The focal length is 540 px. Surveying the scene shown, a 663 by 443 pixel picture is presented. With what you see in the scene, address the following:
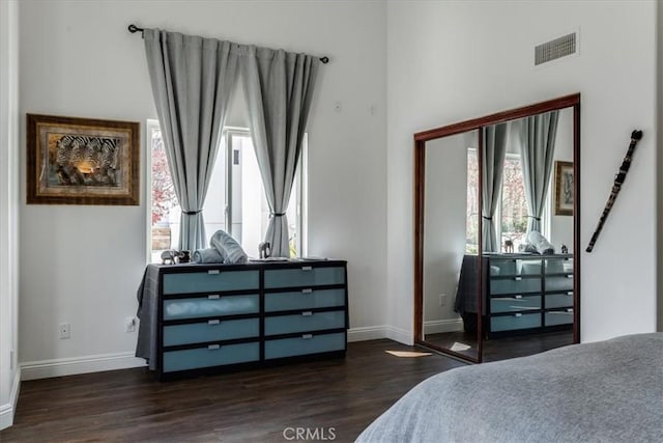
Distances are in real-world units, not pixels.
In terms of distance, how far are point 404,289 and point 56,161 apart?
3.14 m

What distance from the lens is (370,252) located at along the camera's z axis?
523 cm

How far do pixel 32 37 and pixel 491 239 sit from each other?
3729 mm

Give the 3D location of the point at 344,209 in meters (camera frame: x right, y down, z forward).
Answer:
(0.12, -0.12, 5.10)

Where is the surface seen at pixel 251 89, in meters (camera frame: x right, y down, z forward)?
(-0.69, -1.13, 4.61)

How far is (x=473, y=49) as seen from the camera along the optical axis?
4.26 meters

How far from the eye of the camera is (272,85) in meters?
4.71

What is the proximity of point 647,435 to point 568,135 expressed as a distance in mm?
2762

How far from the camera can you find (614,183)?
3150 millimetres

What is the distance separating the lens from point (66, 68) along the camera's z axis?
158 inches

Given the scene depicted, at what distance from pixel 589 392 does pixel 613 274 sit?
217cm

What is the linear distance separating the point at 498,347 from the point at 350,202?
189 centimetres

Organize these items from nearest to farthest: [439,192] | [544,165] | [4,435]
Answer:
[4,435] → [544,165] → [439,192]

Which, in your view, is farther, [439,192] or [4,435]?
[439,192]

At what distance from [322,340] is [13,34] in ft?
10.1

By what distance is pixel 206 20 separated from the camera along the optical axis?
14.7 ft

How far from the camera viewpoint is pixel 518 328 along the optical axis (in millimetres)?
3979

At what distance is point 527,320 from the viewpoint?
3.90 m

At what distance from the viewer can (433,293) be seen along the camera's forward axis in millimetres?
4777

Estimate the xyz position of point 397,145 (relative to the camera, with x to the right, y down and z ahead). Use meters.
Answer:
(0.64, -0.73, 5.18)

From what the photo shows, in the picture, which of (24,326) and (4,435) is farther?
(24,326)

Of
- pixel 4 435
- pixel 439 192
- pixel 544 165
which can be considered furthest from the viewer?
pixel 439 192
